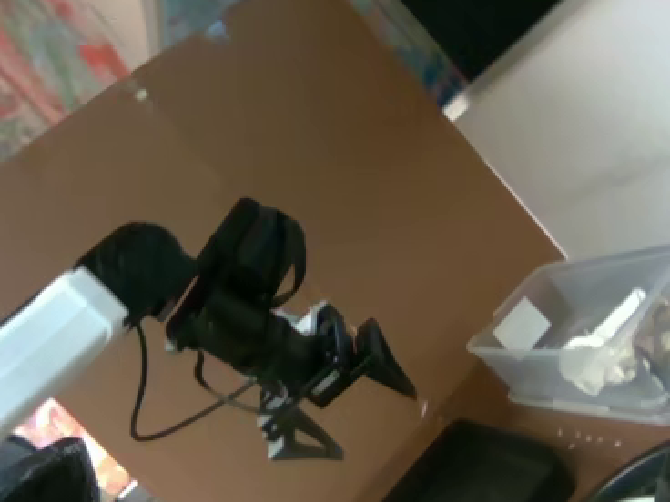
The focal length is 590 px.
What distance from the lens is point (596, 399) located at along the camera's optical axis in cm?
65.6

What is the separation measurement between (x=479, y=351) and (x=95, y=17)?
7.481 feet

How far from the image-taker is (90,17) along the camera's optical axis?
244.0cm

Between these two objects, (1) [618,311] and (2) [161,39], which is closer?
(1) [618,311]

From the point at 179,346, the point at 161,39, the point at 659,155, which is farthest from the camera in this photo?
the point at 161,39

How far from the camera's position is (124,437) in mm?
896

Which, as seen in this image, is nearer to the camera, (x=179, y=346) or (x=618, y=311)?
(x=179, y=346)

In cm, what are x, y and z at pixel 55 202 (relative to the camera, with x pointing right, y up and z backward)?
(-41.9, 7.3, -91.7)

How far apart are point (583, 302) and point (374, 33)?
1.977ft

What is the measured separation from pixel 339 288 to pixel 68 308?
62.6 cm

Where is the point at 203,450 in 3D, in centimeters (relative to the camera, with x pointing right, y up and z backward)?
(-20.1, -30.7, -92.0)

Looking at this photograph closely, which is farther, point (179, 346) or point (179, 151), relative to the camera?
point (179, 151)

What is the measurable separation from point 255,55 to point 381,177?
29.9cm

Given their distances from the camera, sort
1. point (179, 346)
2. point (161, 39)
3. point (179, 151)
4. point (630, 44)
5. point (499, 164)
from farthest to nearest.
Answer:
point (161, 39) > point (499, 164) > point (179, 151) > point (630, 44) > point (179, 346)

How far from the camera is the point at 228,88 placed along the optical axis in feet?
3.290

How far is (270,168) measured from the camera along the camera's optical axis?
3.298 ft

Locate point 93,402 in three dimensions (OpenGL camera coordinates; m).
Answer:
(-0.354, -0.225, -0.893)

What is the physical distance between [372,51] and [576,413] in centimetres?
71.2

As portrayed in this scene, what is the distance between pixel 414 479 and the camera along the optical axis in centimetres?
77.6

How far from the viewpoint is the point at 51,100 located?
2.380 meters

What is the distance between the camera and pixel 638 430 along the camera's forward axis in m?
0.589

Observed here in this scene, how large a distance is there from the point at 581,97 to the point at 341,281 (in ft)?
1.559

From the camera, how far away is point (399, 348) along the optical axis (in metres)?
1.021
